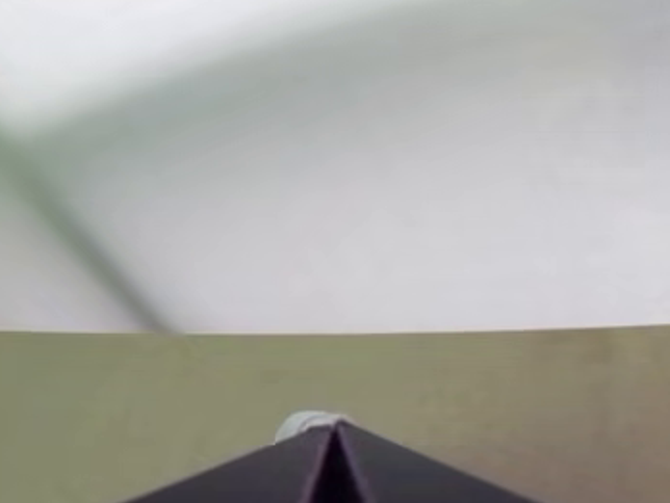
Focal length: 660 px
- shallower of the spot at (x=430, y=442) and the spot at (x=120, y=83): The spot at (x=430, y=442)
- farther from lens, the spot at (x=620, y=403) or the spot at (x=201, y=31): The spot at (x=201, y=31)
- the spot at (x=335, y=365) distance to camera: 375 mm
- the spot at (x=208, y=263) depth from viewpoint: 521 mm
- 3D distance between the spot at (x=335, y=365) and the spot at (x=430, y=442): 85 mm
